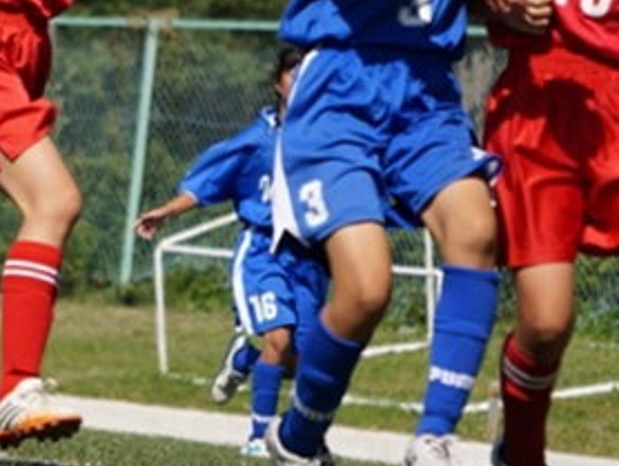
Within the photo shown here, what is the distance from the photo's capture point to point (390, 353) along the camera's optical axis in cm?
3333

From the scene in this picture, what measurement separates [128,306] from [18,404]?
25.2 m

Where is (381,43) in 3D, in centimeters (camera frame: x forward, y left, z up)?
(1328, -19, 49)

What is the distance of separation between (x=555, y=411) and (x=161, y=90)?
36.0 ft

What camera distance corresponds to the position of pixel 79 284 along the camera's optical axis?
131 ft

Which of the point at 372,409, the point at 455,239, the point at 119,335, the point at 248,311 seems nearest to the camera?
the point at 455,239

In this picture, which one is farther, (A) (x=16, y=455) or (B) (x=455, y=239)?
(A) (x=16, y=455)

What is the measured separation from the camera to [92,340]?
115ft

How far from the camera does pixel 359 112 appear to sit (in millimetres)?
13232

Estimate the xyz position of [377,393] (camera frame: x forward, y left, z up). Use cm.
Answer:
(3054, -41, -96)

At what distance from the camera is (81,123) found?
40.2 metres

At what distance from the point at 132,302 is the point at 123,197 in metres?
1.00

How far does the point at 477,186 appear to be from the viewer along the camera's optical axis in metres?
13.2

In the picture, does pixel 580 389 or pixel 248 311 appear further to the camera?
pixel 580 389

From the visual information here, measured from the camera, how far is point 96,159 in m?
40.0

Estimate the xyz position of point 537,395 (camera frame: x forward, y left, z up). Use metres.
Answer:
(13.90, -0.62, -0.44)

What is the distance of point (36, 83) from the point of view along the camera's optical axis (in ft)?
50.7

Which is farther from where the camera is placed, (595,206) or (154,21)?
(154,21)

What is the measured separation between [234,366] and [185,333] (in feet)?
38.3

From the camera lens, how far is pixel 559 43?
536 inches

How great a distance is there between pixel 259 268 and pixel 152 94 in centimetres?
1734

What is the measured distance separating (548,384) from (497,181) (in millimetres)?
599

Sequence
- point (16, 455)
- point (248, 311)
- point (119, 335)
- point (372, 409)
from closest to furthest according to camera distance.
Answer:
point (16, 455) < point (248, 311) < point (372, 409) < point (119, 335)
